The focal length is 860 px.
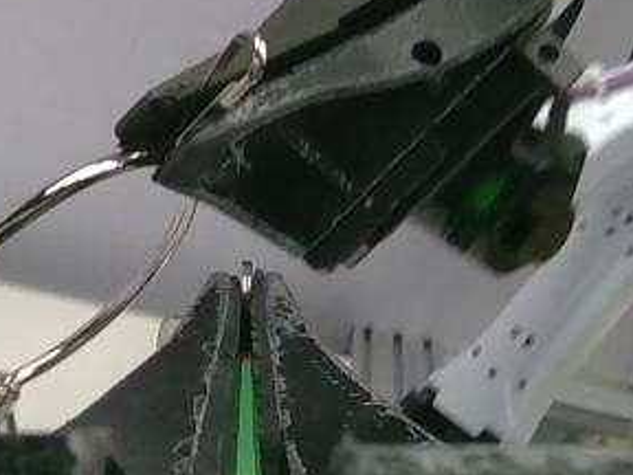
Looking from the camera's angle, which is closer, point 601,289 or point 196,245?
point 601,289

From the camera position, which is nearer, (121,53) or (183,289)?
(121,53)

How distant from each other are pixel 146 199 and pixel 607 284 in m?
0.45

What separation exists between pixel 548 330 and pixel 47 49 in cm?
49.5

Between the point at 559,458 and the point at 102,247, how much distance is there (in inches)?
33.09

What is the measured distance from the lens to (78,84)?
2.517 ft

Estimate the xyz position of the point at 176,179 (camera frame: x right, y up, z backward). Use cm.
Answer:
(-2.9, 1.2, -17.7)

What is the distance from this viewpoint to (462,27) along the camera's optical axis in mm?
223

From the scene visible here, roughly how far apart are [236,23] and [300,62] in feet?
1.78

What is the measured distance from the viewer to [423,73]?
0.22 m

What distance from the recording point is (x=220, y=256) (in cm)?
84.2

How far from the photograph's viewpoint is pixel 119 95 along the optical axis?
2.525ft

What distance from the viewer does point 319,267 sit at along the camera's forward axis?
0.810ft

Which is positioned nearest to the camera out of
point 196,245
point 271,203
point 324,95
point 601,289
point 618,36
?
point 324,95

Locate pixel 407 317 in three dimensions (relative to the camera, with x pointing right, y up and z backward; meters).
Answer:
(0.088, -0.078, -0.865)

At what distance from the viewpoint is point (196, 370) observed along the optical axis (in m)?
0.10

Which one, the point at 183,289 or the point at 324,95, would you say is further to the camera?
the point at 183,289

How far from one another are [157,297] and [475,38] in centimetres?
68.5

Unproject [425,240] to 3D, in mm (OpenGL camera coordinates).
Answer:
(101, -2, -824)

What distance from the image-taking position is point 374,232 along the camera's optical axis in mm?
255

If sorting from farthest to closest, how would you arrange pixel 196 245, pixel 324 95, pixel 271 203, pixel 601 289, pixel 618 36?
pixel 196 245 → pixel 618 36 → pixel 601 289 → pixel 271 203 → pixel 324 95

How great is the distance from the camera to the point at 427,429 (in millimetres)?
532

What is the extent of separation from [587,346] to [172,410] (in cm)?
48.3
